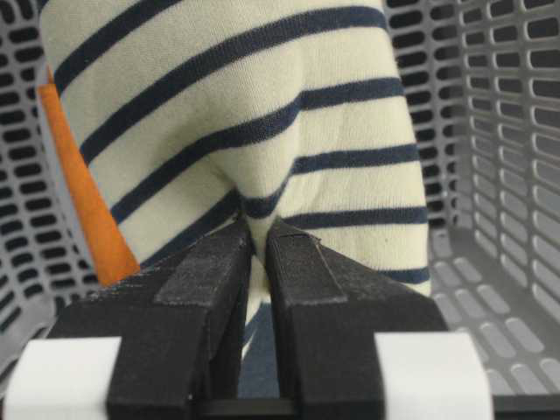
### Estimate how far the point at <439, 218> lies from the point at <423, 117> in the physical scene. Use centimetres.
~8.8 cm.

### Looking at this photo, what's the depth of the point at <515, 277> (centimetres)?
~37.9 cm.

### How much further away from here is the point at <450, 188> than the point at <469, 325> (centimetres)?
~9.7 cm.

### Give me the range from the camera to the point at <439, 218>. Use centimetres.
~47.4 cm.

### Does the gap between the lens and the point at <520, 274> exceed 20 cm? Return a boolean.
True

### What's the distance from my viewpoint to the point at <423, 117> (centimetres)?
~44.9 cm.

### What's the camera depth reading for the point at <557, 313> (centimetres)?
~33.0 cm.

